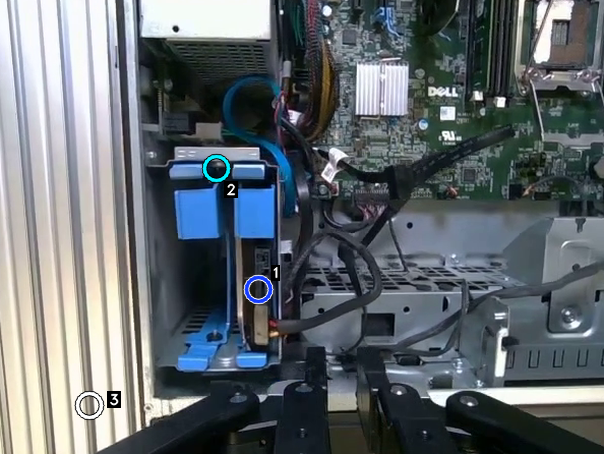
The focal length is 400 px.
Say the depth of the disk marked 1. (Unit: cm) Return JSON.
{"value_cm": 22.4}
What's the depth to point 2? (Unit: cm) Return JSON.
{"value_cm": 22.0}
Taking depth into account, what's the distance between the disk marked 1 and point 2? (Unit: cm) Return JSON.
{"value_cm": 7.0}
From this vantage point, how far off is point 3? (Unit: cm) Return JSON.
{"value_cm": 38.2}
